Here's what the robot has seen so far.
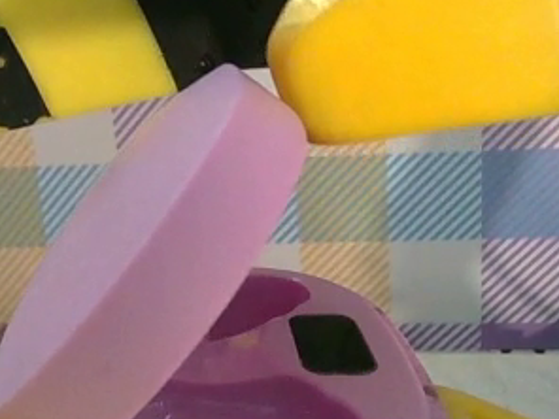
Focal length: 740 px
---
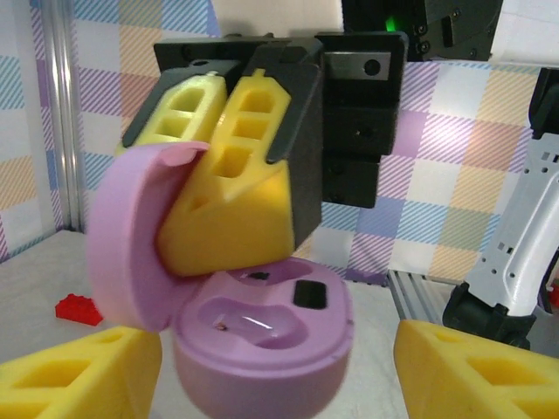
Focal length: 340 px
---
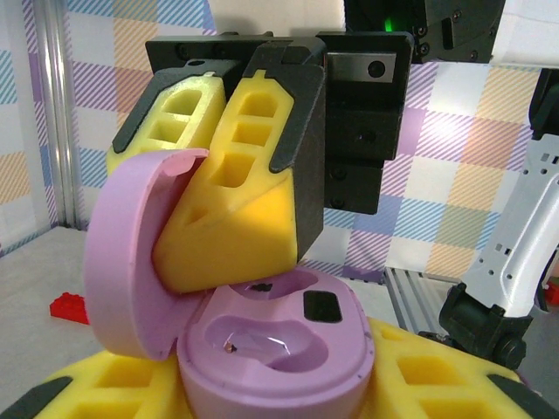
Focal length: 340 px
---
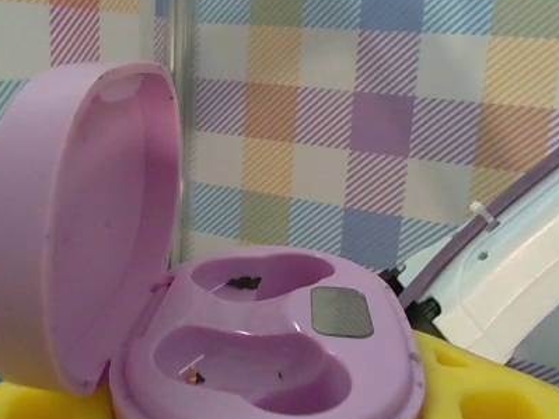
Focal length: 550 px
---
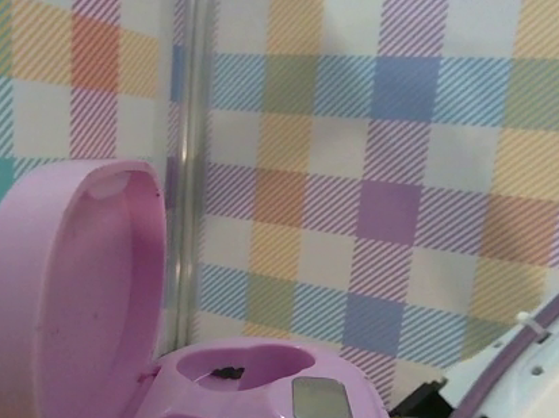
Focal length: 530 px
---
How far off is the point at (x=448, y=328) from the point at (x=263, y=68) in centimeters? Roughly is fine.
49 centimetres
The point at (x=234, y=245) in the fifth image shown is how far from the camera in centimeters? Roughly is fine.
91 centimetres
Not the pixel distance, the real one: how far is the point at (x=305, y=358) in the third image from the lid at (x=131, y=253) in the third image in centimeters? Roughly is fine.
4 centimetres
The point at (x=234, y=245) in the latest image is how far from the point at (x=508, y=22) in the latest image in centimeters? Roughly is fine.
51 centimetres
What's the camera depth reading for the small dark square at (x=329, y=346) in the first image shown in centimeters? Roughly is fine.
9 centimetres
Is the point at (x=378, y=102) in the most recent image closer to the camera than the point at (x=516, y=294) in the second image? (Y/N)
N
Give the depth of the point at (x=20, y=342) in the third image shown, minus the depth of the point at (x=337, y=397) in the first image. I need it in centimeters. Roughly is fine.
36 centimetres
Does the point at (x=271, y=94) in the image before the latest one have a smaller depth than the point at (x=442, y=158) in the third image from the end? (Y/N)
N
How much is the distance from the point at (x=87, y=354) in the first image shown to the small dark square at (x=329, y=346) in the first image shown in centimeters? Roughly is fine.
3 centimetres
